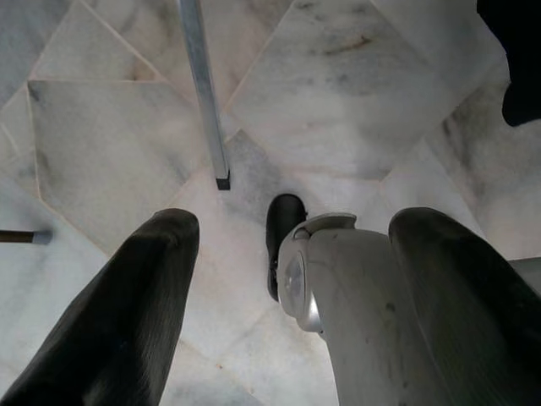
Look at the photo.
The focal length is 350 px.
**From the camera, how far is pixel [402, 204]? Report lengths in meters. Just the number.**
0.613

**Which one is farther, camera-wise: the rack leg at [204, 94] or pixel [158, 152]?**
pixel [158, 152]

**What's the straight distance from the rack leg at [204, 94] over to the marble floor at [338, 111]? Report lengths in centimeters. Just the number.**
30.4

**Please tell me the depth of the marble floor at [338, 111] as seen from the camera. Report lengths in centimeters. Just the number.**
59.9

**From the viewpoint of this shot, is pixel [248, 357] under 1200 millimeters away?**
Yes.

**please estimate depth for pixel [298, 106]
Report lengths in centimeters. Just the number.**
59.8

